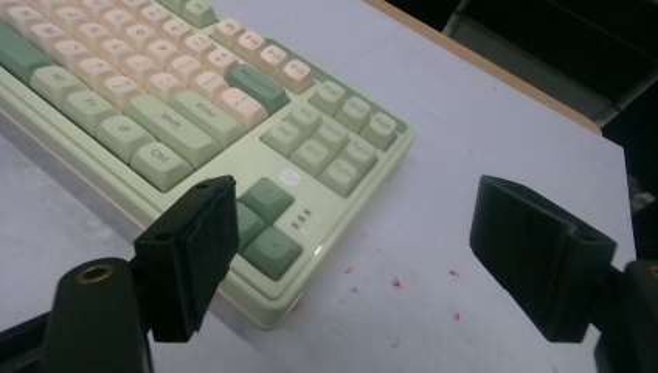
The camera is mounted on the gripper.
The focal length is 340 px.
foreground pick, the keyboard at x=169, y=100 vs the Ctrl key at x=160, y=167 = Ctrl key
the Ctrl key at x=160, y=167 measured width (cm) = 2.2
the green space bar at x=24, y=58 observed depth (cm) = 16.8
